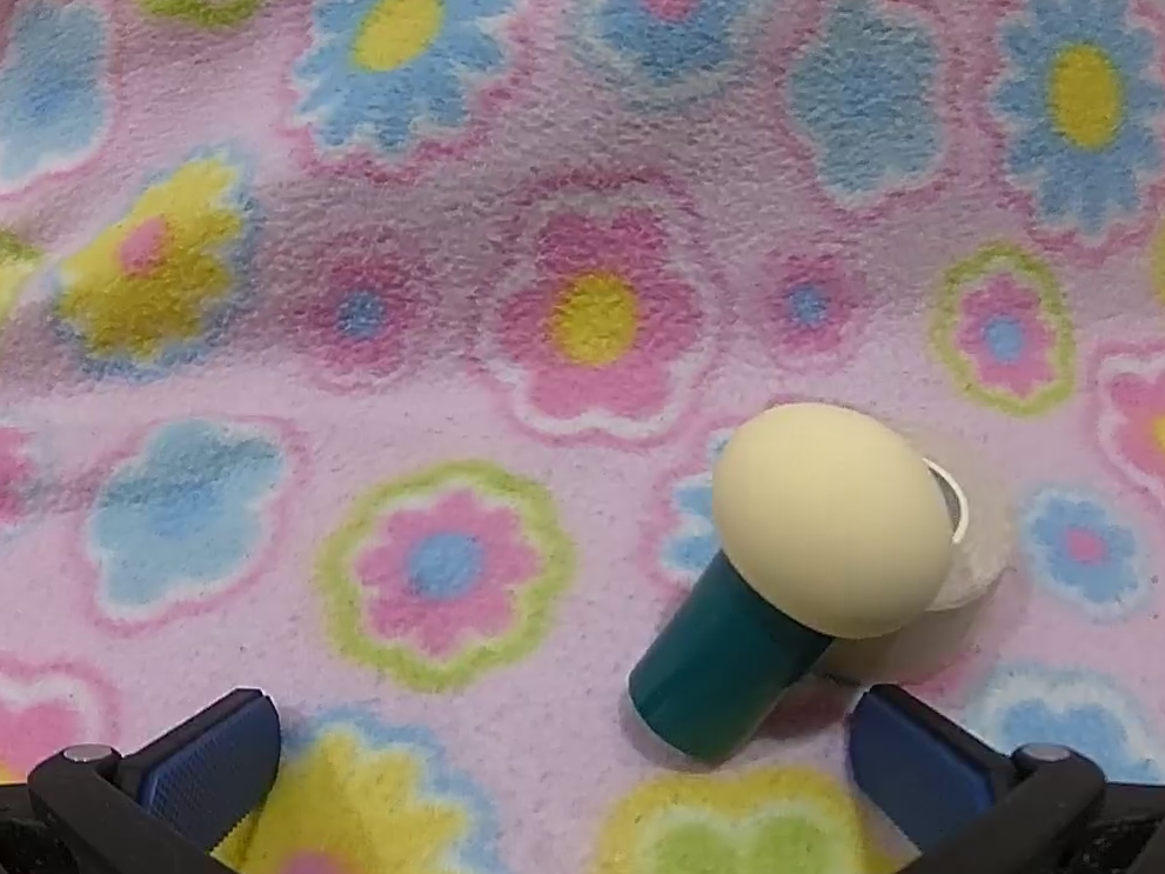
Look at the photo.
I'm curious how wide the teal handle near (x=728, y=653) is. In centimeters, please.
Somewhere near 2.2 cm.
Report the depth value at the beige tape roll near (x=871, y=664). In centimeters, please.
Its depth is about 14.8 cm.
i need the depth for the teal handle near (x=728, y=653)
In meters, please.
Close to 0.129 m.
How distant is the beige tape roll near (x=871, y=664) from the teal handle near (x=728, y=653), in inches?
1.4 in
